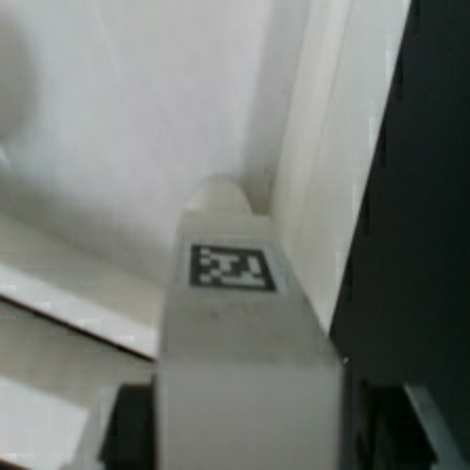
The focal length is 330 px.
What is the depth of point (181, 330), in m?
0.07
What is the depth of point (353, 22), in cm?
11.4
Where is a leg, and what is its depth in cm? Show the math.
Position in the image: (236, 315)
Edge pixels: (162, 325), (317, 325)
Apparent size = 317 - 162 = 155 px
Real size ≈ 3.3 cm
Distance = focal length · real size / apparent size = 330 · 3.3 / 155 = 7.0 cm
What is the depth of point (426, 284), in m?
0.17
